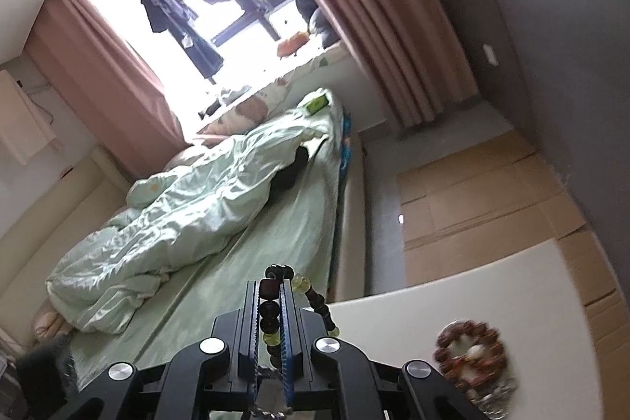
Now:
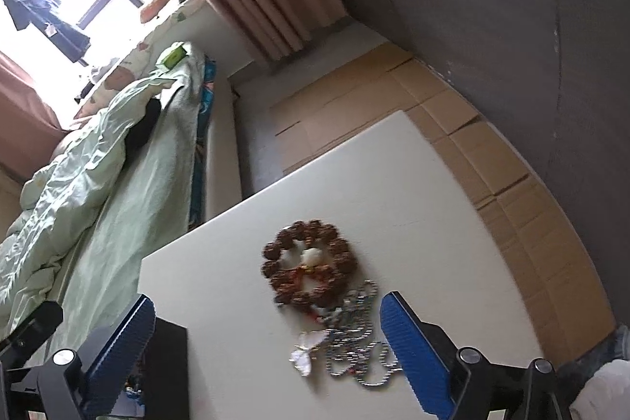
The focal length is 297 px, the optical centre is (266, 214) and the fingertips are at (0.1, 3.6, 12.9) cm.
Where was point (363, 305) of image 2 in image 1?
[505, 395]
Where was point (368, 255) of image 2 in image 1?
[515, 357]
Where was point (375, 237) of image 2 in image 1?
[522, 344]
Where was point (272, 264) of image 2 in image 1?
[444, 352]
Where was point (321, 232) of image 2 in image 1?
[487, 334]
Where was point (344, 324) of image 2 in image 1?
[489, 407]
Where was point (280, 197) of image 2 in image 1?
[449, 293]
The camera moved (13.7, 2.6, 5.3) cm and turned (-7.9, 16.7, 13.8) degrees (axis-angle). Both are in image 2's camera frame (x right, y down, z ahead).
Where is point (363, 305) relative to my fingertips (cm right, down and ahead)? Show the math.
In image 1: (505, 395)
Lens distortion: too large to triangulate
Depth ≈ 22.3 cm
Right of the camera ≈ 7.8 cm
Down from the camera ≈ 7.4 cm
Offset = (right, down, depth) - fingertips = (7.8, 7.4, 22.3) - (0.1, 3.6, 12.9) = (7.7, 3.8, 9.4) cm
If I closed now, would that point be between the fingertips? no
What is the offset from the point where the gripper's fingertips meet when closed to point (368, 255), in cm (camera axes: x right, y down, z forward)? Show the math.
In image 1: (515, 357)
Lens distortion: too large to triangulate
Depth ≈ 24.4 cm
Right of the camera ≈ 8.8 cm
Down from the camera ≈ 3.5 cm
Offset = (right, down, depth) - fingertips = (8.8, 3.5, 24.4) - (0.1, 3.6, 12.9) = (8.7, -0.1, 11.5) cm
If I closed now, would that point be between the fingertips? no
